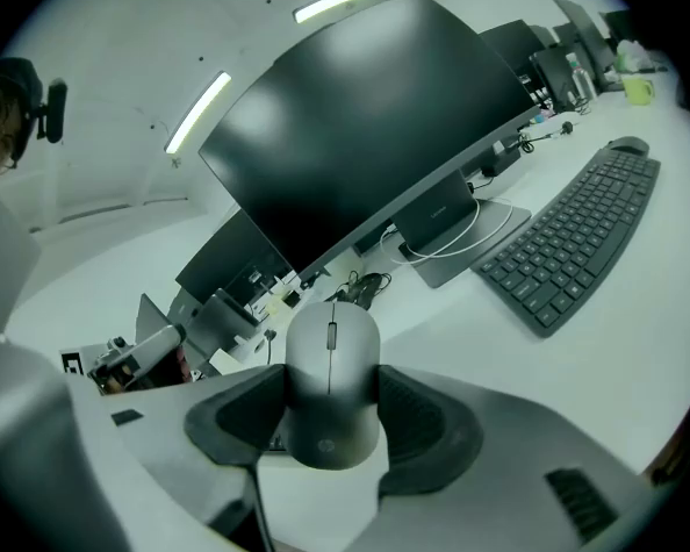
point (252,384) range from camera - 2.7 in
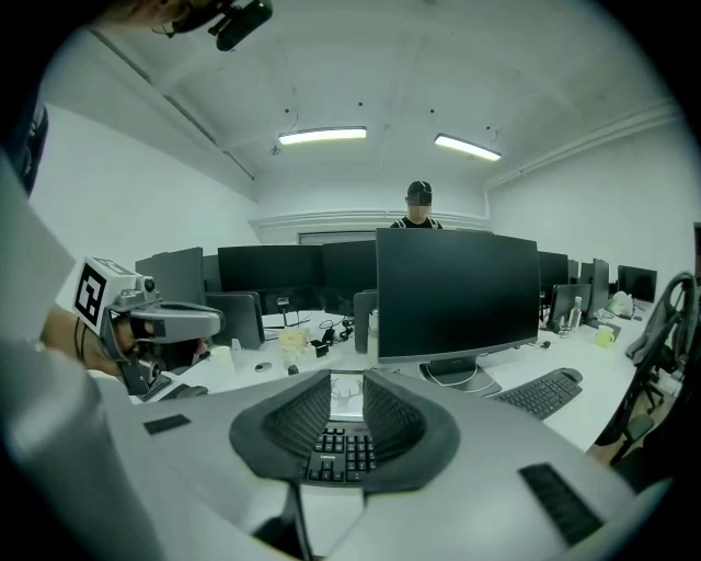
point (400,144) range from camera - 91.8 in
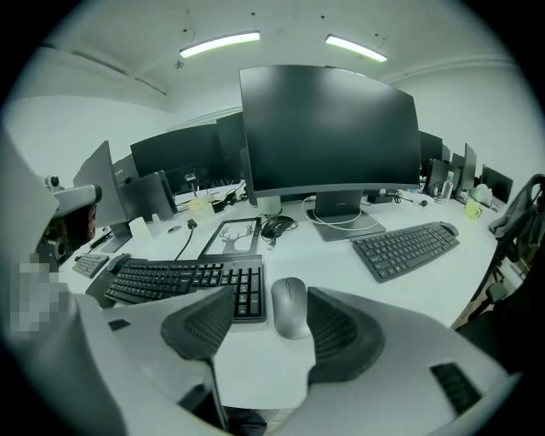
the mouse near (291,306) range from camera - 6.6 in
